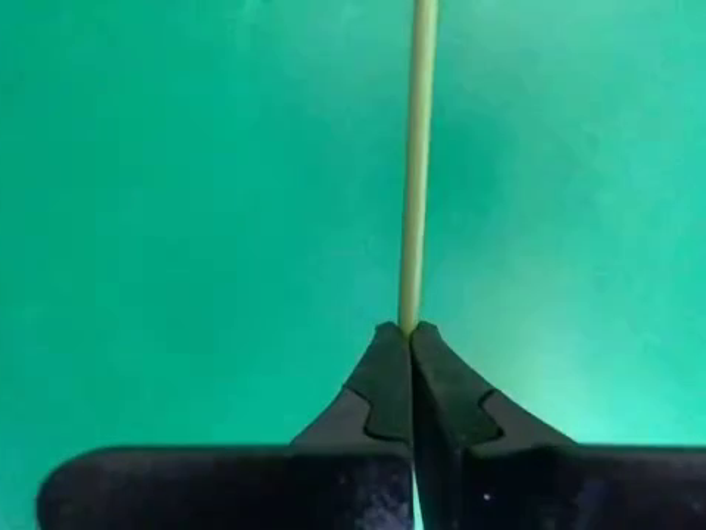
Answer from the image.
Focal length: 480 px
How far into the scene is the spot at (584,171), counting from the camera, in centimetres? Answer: Depth: 13.7 cm.
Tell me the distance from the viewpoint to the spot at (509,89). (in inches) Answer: The depth is 5.3 in.
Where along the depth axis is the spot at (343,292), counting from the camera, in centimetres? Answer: It's roughly 16.1 cm from the lens.
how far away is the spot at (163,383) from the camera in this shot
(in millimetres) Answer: 185 mm, roughly.
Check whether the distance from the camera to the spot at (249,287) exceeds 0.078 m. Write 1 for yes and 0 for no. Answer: 1
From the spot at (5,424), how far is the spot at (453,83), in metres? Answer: Best guess: 0.228 m.
